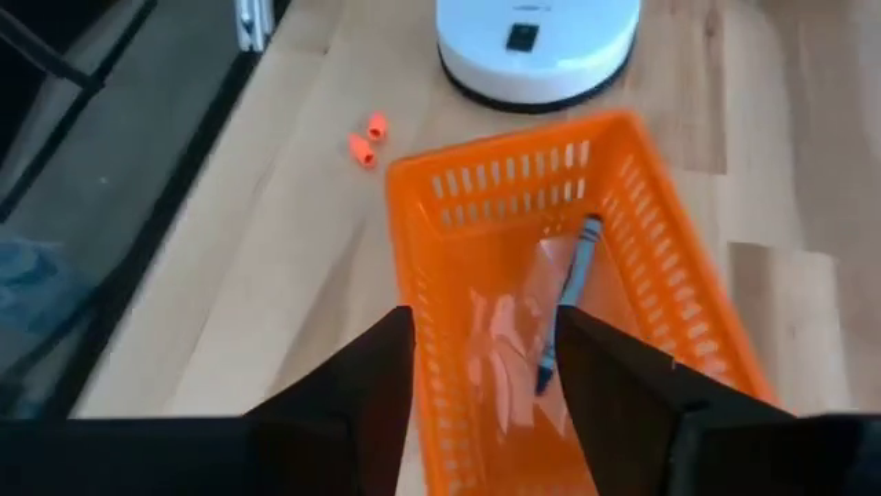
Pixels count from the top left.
Turning the photo 90 degrees so its right edge becomes the bottom, would the blue crayon seen at (588, 236) be below or above the gripper?

Below

If the image were rotated 180 degrees, which side would the blue crayon seen at (588, 236) be on, left or right?

Left

